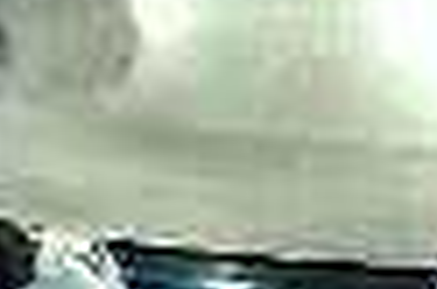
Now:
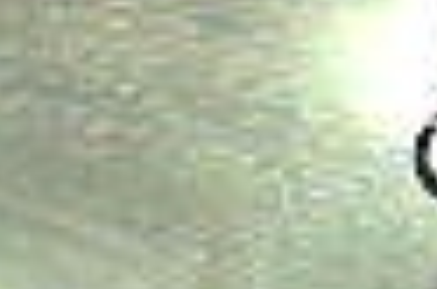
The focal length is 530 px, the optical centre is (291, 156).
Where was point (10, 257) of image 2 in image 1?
out of view
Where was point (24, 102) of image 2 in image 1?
out of view
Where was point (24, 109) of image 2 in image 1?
out of view
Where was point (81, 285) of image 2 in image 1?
out of view
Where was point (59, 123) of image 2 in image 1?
out of view
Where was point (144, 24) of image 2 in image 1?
out of view
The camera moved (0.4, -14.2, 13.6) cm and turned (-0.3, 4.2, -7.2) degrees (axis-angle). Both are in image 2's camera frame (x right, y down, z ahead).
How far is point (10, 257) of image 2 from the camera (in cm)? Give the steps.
Match in image 1: out of view, so can't triangulate
Depth by eye: about 14.8 cm
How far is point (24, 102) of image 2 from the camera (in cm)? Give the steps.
Match in image 1: out of view, so can't triangulate
Depth by eye: about 12.5 cm
